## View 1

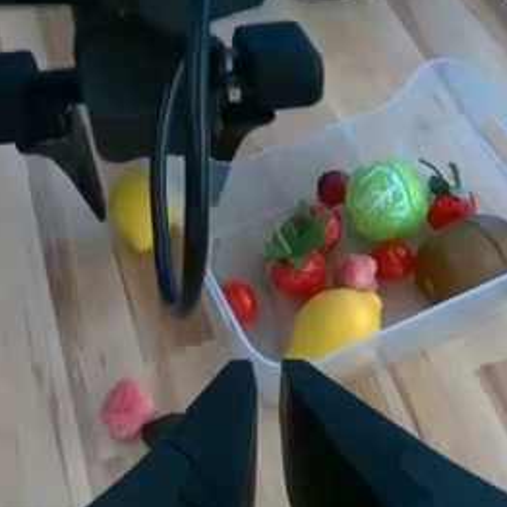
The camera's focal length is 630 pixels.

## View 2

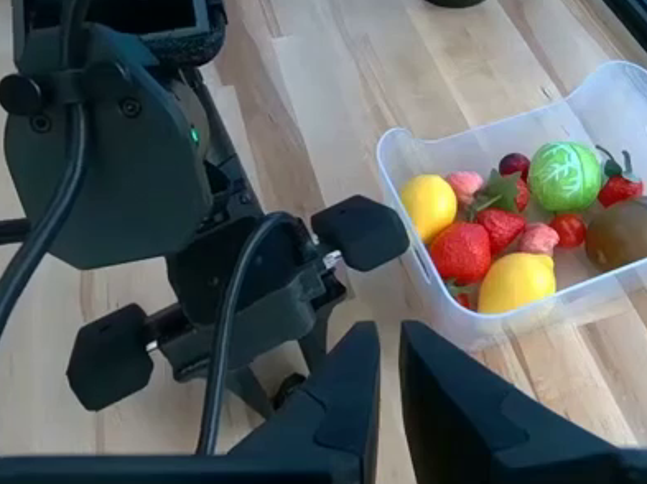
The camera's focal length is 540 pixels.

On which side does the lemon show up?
Right
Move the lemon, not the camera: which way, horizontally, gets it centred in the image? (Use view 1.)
Left
